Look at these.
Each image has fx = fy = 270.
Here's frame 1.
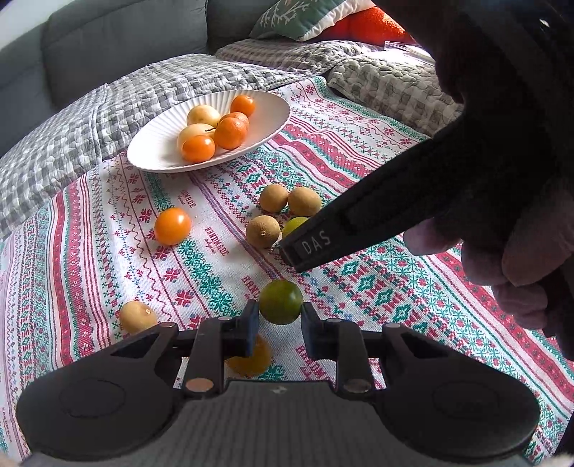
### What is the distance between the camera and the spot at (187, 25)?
59.4 centimetres

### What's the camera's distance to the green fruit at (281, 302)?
13.9 centimetres

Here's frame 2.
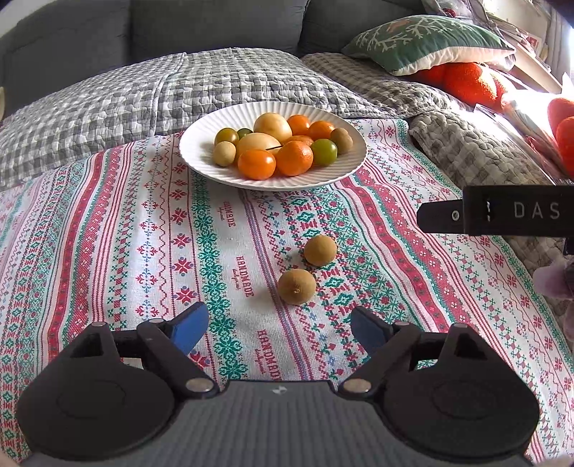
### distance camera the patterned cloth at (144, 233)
22.2 centimetres

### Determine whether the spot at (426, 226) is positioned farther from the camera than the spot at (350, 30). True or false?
False

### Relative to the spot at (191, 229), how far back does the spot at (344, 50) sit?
40.7 centimetres

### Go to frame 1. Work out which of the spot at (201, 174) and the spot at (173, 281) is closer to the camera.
The spot at (173, 281)

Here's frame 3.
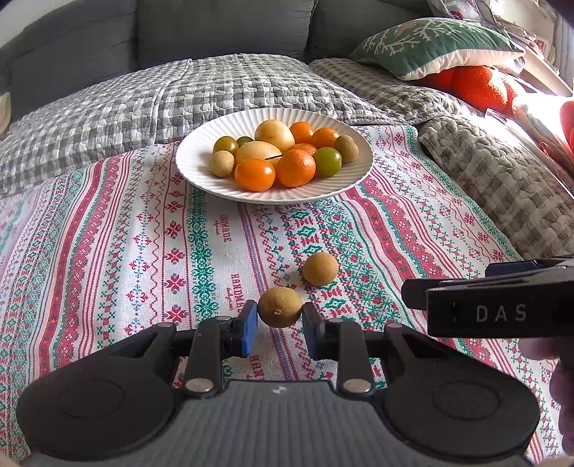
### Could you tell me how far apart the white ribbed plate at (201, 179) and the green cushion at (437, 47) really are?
52.1 centimetres

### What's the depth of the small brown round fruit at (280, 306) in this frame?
14.5 centimetres

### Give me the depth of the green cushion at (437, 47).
34.8 centimetres

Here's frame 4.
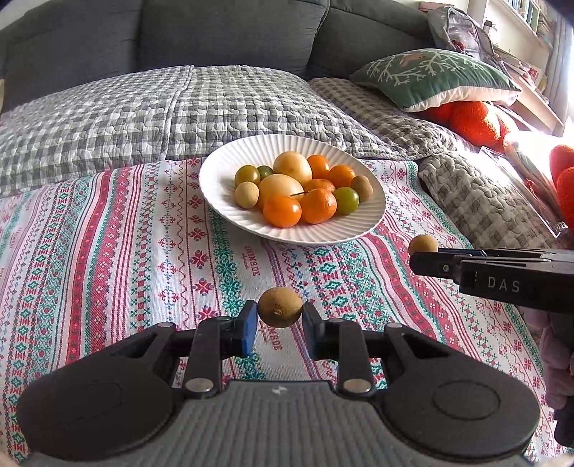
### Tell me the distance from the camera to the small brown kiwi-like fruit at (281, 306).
14.5 centimetres

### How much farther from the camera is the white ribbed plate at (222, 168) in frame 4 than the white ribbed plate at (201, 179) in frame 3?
6.5 centimetres

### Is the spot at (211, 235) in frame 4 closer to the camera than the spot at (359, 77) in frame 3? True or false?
True

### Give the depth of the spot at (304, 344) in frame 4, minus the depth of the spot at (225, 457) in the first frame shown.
16.1 centimetres

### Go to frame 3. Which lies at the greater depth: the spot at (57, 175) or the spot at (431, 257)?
The spot at (57, 175)

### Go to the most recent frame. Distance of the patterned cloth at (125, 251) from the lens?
23.2 centimetres

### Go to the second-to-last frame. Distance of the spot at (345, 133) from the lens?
29.9 centimetres

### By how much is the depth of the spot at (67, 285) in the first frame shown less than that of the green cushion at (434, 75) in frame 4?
20.6 centimetres

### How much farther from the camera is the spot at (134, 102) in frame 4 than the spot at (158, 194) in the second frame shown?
9.1 centimetres

